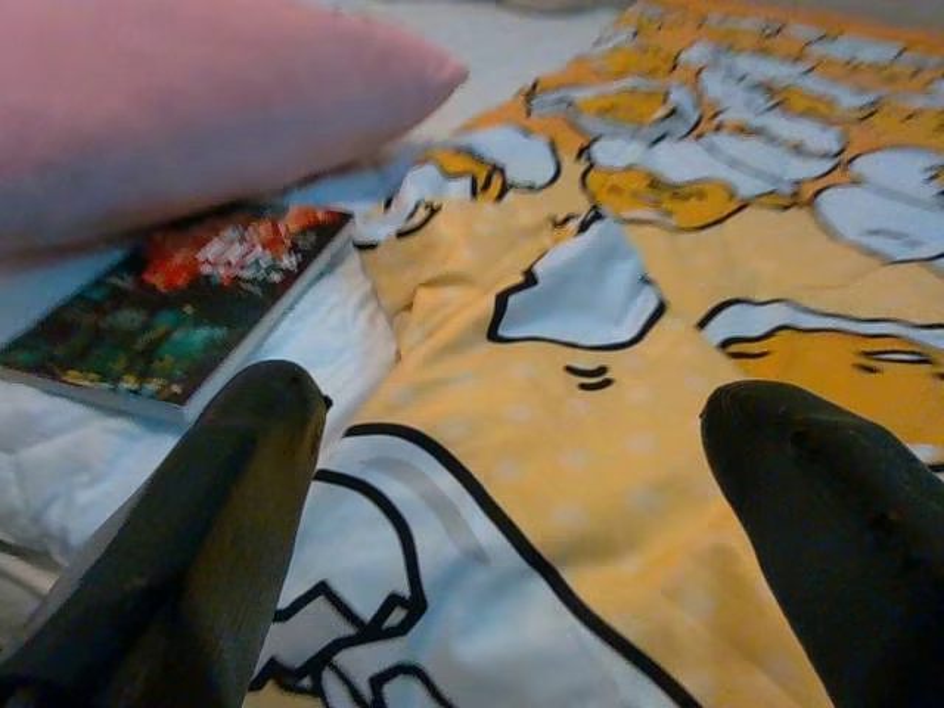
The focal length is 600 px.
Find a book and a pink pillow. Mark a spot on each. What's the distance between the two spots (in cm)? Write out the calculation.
Book: pixel (152, 338), depth ≈ 33.9 cm
Pink pillow: pixel (149, 111), depth ≈ 36.9 cm
Gap across the image ≈ 14.3 cm
Depth gap = 36.9 − 33.9 = 3.0 cm
Distance = √(gap across the image² + depth gap²) = √(14.3² + 3.0²) = 14.6 cm
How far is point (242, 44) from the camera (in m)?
0.398
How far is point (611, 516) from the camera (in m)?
0.230
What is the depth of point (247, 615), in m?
0.071
